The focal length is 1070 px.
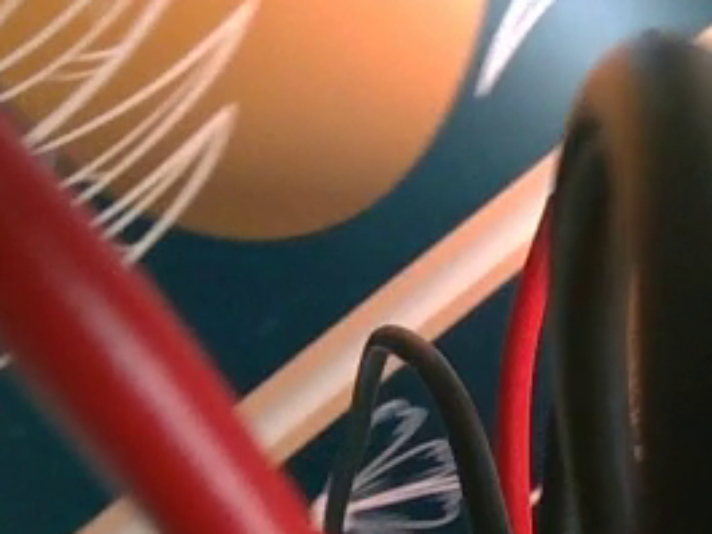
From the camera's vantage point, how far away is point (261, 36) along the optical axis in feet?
1.64

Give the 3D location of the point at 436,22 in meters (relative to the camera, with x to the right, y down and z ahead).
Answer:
(0.040, -0.117, 0.517)

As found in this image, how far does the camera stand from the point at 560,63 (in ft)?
1.77

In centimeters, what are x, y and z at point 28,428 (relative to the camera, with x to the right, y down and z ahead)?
(-15.5, 7.8, 53.8)

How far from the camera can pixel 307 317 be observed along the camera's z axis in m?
0.55

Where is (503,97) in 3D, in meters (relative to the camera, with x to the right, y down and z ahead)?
(0.075, -0.085, 0.538)

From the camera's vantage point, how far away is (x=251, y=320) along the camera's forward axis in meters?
0.55

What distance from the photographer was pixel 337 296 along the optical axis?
21.77 inches

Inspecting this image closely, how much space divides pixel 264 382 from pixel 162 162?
0.409 ft

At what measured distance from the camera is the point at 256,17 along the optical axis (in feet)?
1.63

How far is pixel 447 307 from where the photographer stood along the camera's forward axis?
1.871 ft

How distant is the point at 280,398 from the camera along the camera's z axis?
56.4 cm

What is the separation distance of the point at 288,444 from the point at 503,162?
18.7cm

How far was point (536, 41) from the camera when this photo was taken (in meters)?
0.53
